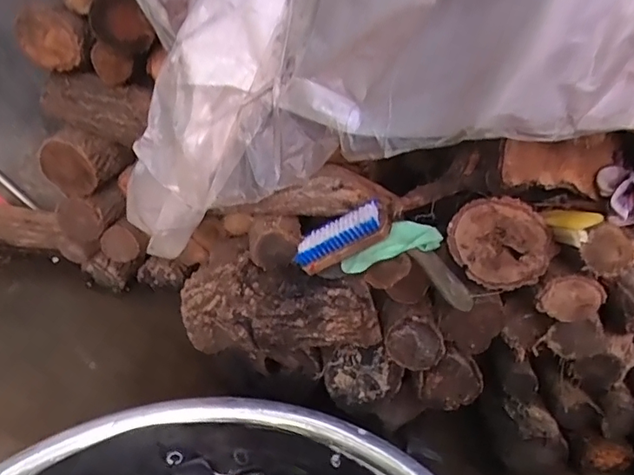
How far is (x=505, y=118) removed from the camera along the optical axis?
1.435 ft

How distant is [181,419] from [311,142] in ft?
1.265

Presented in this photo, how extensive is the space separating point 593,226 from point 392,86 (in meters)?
0.322

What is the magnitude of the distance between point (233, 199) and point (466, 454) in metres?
0.563

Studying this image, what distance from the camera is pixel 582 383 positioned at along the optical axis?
76.6 centimetres

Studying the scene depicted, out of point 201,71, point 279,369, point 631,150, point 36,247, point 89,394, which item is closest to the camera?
point 201,71

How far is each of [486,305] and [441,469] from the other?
299mm

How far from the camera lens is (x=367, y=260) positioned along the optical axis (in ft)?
2.121

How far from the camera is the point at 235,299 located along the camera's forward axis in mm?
708

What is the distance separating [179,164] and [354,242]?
0.770ft

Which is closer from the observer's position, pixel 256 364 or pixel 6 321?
pixel 256 364

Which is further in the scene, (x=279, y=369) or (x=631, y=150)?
(x=279, y=369)

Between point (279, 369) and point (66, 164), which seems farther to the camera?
point (66, 164)

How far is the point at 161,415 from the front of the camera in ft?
2.113

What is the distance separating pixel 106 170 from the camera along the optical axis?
1022 millimetres

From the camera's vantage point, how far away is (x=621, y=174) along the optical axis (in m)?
0.660

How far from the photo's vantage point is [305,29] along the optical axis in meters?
0.573

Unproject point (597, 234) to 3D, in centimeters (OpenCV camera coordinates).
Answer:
(35.0, -0.4, 62.7)

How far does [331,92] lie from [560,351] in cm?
49.5

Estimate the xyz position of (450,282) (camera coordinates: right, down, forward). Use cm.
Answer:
(18.3, 6.2, 69.1)

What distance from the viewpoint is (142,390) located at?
1014mm

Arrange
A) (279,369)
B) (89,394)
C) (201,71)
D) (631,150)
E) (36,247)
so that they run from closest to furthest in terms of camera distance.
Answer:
1. (201,71)
2. (631,150)
3. (279,369)
4. (89,394)
5. (36,247)

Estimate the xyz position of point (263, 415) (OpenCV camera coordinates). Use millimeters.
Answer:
(-70, 234, 665)
